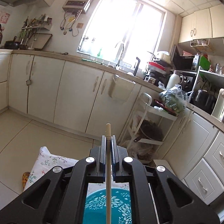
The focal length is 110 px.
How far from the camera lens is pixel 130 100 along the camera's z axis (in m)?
0.993

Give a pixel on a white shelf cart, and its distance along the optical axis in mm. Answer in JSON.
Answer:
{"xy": [162, 113], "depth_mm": 776}

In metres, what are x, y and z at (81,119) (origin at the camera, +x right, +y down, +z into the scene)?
(-0.308, 0.075, 1.033)

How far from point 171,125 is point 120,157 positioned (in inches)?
38.35

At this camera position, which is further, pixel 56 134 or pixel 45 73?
pixel 56 134

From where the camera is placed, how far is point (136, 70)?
1.296m

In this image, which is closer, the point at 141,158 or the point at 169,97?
the point at 169,97

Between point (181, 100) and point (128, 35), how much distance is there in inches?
47.40

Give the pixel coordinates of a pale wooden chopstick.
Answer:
[108,165]

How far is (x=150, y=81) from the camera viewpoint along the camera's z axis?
1.111m

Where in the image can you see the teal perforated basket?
(95, 211)

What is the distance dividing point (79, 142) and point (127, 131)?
511 millimetres

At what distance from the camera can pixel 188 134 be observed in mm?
677

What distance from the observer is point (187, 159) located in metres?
0.610

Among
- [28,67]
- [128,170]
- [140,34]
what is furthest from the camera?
[140,34]

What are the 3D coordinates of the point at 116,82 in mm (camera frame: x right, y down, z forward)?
(36, -226, 795)

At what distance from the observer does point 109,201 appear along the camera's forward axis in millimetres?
88

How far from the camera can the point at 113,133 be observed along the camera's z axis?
3.689 ft

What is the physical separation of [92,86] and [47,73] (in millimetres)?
459

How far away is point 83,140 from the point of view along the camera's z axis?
109.5cm
